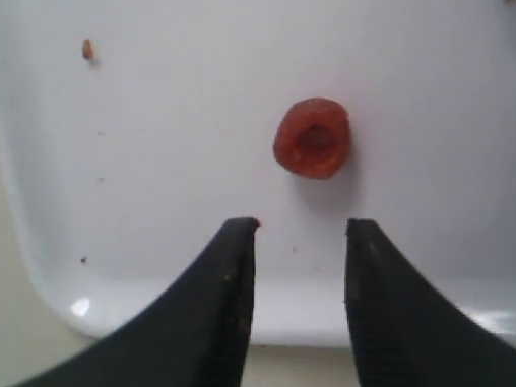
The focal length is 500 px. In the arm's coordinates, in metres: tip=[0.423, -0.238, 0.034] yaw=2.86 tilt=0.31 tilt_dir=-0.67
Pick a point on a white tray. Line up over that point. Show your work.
White tray: pixel (224, 12)
Where the gripper would land: (346, 185)
Gap right in the image ~ -0.043 m
Gap up in the image ~ 0.055 m
Image right, in the arm's axes = (cos(yaw), sin(yaw)) = (cos(2.86), sin(2.86)) = (-0.961, 0.278)
Image up, in the arm's axes = (-sin(yaw), cos(yaw)) = (-0.278, -0.961)
Move = gap right * image right + gap up * image up = -0.043 * (-0.961, 0.278) + 0.055 * (-0.278, -0.961) = (0.026, -0.065) m
Goal = tip + move = (0.423, -0.238) + (0.026, -0.065) = (0.449, -0.303) m
Length of the move = sqrt(0.026**2 + (-0.065)**2) = 0.070 m
Lined up before moving (within 0.02 m)? 0.070 >= 0.02, so no
